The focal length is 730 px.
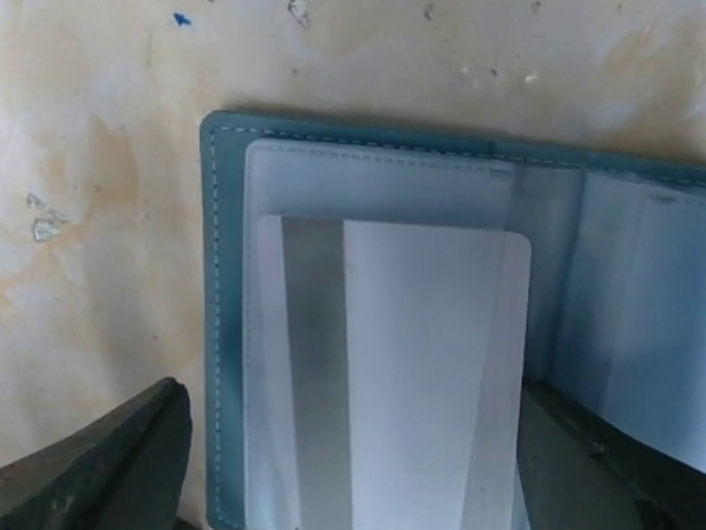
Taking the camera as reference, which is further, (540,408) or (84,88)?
(84,88)

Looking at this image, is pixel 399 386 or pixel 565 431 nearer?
pixel 565 431

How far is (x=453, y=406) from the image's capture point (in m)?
0.147

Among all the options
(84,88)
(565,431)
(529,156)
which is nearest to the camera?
(565,431)

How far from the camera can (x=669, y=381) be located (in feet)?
0.445

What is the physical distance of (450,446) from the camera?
0.493ft

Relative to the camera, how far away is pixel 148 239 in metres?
0.170

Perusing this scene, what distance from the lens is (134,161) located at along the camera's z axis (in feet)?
0.540

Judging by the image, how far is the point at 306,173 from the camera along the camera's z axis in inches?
5.85

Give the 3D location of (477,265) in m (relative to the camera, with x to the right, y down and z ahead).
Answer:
(0.024, 0.000, 0.138)

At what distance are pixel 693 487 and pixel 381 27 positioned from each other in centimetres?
9.6

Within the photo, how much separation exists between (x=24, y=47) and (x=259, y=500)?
118 mm

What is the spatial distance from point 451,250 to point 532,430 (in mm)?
37

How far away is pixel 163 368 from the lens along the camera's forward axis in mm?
180

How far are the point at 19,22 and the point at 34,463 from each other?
108 mm

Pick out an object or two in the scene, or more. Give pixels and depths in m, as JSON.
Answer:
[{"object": "silvery grey credit card", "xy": [399, 388], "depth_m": 0.150}, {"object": "teal card holder", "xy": [225, 218], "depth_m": 0.159}]

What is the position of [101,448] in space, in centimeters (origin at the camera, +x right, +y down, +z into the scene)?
(-3.5, 2.6, 10.2)

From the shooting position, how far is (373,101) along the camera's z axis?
0.144 meters
